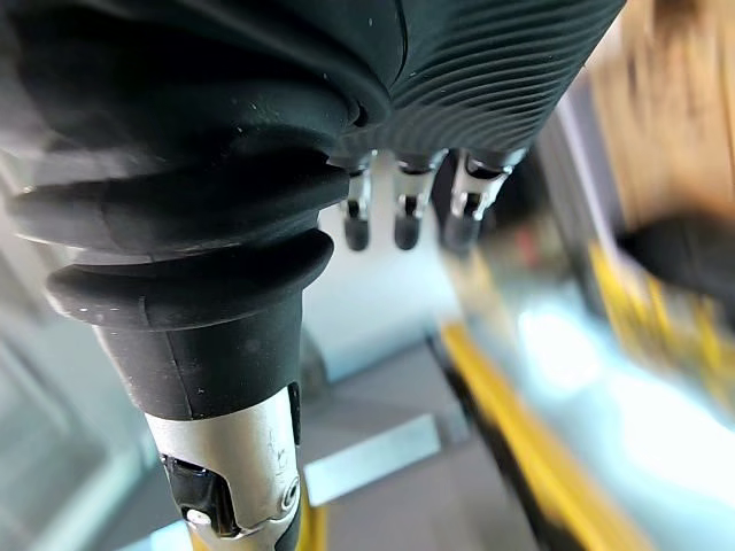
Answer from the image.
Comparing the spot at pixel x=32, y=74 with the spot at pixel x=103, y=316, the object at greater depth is the spot at pixel x=103, y=316.
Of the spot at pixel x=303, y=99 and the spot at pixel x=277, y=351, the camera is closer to the spot at pixel x=303, y=99.
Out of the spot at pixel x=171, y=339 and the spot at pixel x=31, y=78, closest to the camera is the spot at pixel x=31, y=78.
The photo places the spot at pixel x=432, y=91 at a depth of 3.1 inches.
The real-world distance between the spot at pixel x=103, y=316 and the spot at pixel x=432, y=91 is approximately 3.2 inches.
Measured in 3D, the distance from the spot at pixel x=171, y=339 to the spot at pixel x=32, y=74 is 1.7 inches.
